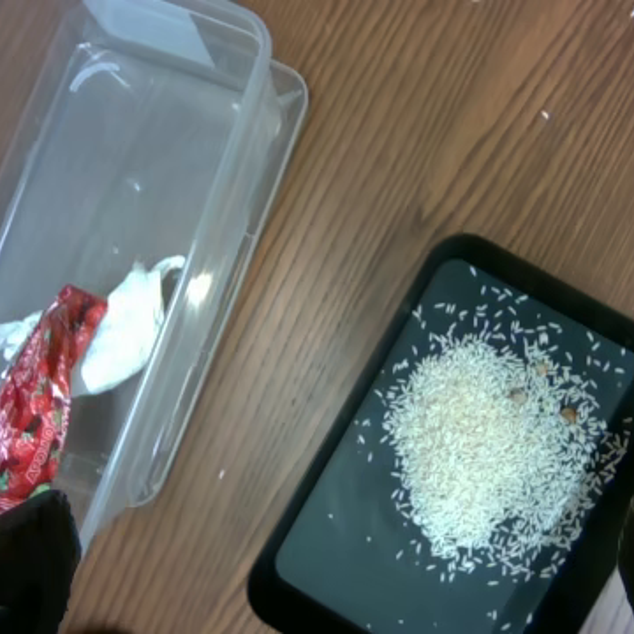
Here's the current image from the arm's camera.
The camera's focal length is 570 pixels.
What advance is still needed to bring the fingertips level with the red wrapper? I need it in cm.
Close to 20.7 cm.
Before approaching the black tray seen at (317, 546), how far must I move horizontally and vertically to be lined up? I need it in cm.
About 2.0 cm left and 23.0 cm down.
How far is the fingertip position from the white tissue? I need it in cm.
30.4 cm from the fingertips.
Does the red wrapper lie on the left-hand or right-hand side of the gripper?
From what I can see, left.
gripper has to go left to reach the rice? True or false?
False.
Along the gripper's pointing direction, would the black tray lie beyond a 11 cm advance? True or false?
True.
